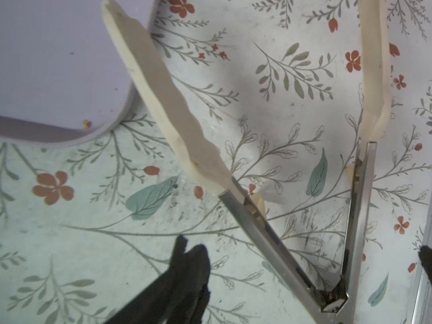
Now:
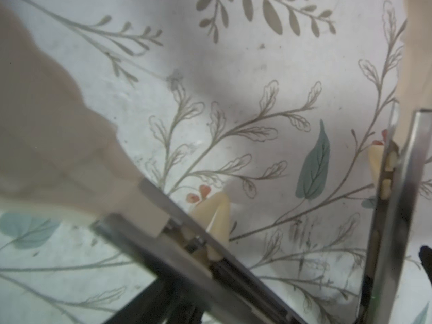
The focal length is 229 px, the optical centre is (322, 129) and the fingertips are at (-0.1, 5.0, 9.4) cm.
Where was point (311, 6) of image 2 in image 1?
[320, 84]
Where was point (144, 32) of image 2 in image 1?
[229, 93]
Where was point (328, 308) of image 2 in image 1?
[322, 274]
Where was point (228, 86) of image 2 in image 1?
[271, 125]
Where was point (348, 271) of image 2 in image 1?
[336, 247]
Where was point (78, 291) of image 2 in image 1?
[164, 251]
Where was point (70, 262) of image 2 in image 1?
[163, 231]
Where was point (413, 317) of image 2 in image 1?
[378, 285]
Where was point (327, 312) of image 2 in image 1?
[321, 277]
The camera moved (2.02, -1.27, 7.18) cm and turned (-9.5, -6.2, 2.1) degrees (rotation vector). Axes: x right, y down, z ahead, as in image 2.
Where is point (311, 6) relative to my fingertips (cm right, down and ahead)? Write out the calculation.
Match in image 1: (320, 84)
Lens distortion: small
With the camera's turn undone = (320, 84) rotated by (9.5, 6.2, -2.1) degrees = (343, 42)
Parallax in y = 42 − 6 = 36 px
Pixels from centre = 42 − 129 = -87 px
Depth = (focal length × move down − pixels from centre × move ahead) ÷ parallax = (229 × (-1.27) − (-87) × 7.18) ÷ 36 = (-290.83 − (-624.66)) ÷ 36 = 333.83 ÷ 36 = 9.3 cm
Right of the camera ≈ -0.5 cm
Down from the camera ≈ -4.7 cm
Offset = (right, down, depth) − fingertips = (-0.5, -4.7, 9.3) − (-0.1, 5.0, 9.4) = (-0.4, -9.7, -0.1) cm
Is that point where the fingertips would close? no
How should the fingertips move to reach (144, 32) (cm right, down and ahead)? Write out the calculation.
Match in image 1: (229, 93)
Lens distortion: small
With the camera's turn undone = (229, 93) rotated by (9.5, 6.2, -2.1) degrees = (252, 58)
Parallax in x = 252 − 144 = 108 px
Pixels from centre = 252 − 322 = -70 px
Depth = (focal length × move right − pixels from centre × move ahead) ÷ parallax = (229 × 2.02 − (-70) × 7.18) ÷ 108 = (462.58 − (-502.6)) ÷ 108 = 965.18 ÷ 108 = 8.9 cm
Right of the camera ≈ -7.0 cm
Down from the camera ≈ -3.6 cm
Offset = (right, down, depth) − fingertips = (-7.0, -3.6, 8.9) − (-0.1, 5.0, 9.4) = (-6.9, -8.6, -0.5) cm
Is that point where the fingertips would close? no
